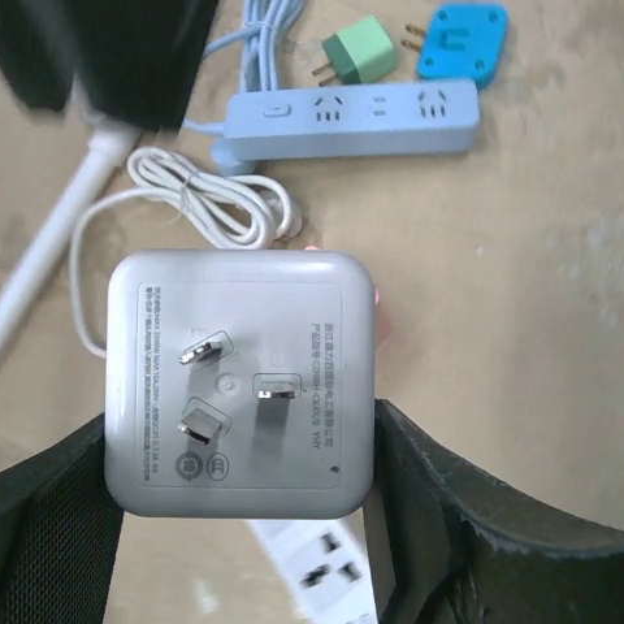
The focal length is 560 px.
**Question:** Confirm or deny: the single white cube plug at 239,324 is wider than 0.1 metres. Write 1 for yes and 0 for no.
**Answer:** 0

